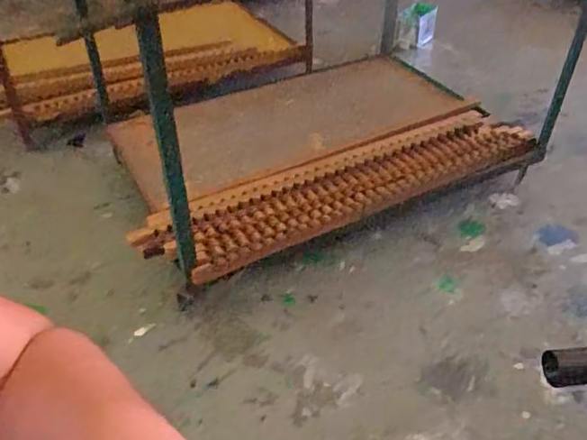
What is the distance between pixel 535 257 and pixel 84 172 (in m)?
1.13

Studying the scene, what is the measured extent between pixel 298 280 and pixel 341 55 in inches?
35.82

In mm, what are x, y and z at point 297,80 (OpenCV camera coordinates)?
(12, -414, 1617)

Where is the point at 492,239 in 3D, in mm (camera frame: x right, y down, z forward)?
(459, 45, 1256)

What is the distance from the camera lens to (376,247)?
1209mm

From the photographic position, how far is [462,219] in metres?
1.30

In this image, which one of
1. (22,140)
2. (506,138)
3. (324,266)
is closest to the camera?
(324,266)

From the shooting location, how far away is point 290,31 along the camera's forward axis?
192.0 centimetres

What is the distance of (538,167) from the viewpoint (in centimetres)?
134.8

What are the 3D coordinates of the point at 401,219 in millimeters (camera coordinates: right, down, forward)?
(247, -1, 1234)

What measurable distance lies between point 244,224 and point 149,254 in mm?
196

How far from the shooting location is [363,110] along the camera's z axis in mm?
1532

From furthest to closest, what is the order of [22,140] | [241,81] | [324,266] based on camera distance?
[241,81] > [22,140] > [324,266]

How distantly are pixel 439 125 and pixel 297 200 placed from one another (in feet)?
1.44

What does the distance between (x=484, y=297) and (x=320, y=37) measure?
118.8 cm

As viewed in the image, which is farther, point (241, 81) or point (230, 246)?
point (241, 81)

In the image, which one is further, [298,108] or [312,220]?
[298,108]

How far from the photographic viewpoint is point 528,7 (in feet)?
6.07

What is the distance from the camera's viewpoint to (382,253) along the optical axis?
120.3 cm

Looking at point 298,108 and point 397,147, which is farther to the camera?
point 298,108

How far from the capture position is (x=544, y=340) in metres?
1.01

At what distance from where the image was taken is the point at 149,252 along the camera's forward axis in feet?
3.46

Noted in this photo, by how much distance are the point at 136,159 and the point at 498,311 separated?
93.7cm
